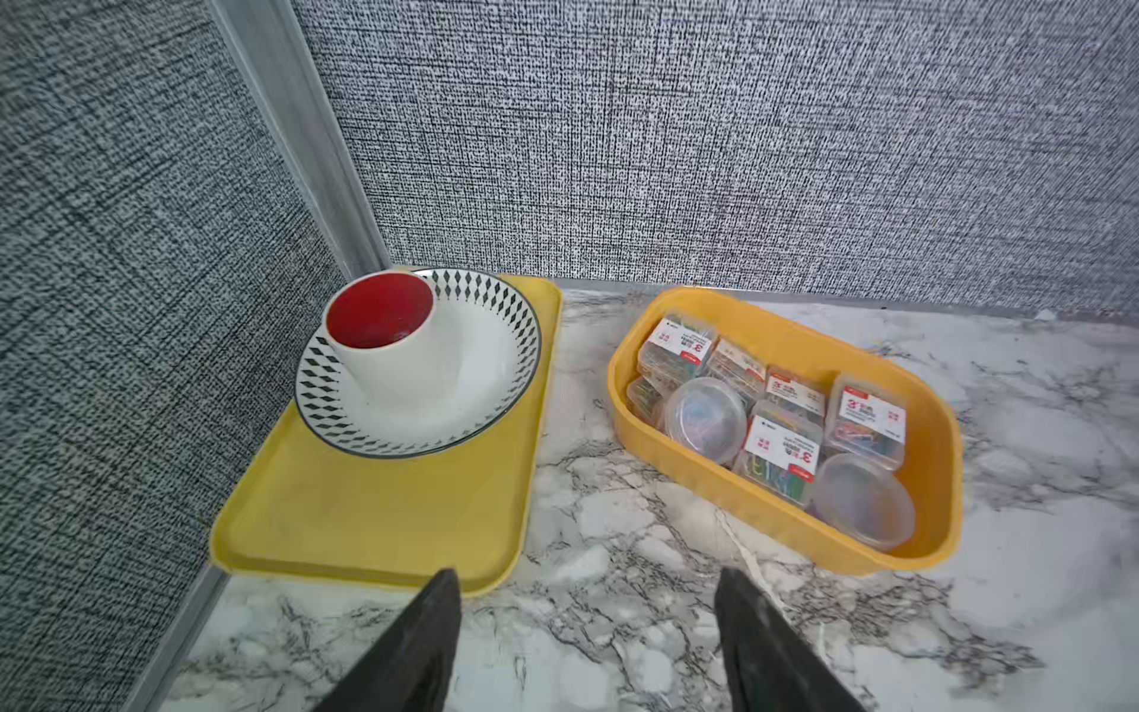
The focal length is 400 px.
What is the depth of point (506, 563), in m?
0.27
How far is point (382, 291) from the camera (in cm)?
31.6
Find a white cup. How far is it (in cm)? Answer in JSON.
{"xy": [381, 300], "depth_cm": 31.4}
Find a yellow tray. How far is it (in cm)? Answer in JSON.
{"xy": [330, 515], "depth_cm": 29.0}
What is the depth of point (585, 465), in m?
0.33
